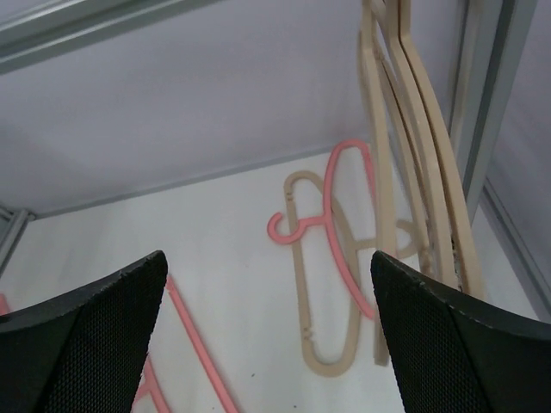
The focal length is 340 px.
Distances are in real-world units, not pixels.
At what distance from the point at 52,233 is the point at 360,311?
31.78 inches

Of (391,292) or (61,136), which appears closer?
(391,292)

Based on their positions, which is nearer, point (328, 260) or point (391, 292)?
point (391, 292)

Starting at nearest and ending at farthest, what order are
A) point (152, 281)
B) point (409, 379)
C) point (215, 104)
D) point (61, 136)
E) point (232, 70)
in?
point (409, 379) → point (152, 281) → point (232, 70) → point (215, 104) → point (61, 136)

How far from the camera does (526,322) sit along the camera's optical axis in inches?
2.93

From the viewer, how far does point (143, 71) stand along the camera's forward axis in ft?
2.095

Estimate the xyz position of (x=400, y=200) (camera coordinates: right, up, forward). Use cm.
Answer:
(23.9, 1.8, 64.4)

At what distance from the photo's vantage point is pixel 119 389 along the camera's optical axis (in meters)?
0.102

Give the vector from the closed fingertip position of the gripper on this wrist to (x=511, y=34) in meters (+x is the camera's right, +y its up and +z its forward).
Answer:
(0.172, 0.145, 0.089)

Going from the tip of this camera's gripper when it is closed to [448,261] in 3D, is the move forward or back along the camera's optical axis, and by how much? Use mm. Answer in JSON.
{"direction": "forward", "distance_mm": 33}

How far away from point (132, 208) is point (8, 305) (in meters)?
0.347

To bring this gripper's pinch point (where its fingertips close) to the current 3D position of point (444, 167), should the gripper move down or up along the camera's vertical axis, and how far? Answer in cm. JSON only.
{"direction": "up", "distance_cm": 4.5}

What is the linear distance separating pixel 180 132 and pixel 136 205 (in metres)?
0.233

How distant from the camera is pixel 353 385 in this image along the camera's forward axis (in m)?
0.484

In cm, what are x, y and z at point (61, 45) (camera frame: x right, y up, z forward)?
(-16.3, 12.5, 25.3)

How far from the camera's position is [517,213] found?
565 mm

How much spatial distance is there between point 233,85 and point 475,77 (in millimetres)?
492

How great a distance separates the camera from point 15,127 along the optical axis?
732mm

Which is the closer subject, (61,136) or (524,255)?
(524,255)

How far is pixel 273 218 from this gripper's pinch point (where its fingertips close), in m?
0.546

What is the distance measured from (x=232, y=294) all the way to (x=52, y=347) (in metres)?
0.571

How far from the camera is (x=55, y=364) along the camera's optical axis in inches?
2.85

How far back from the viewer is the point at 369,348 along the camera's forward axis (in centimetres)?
50.6

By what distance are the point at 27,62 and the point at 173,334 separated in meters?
0.488

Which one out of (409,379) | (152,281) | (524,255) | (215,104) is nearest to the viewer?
(409,379)

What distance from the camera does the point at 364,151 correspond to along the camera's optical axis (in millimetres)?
739

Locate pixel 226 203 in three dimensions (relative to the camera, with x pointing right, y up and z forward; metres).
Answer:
(-0.110, 0.014, 0.768)
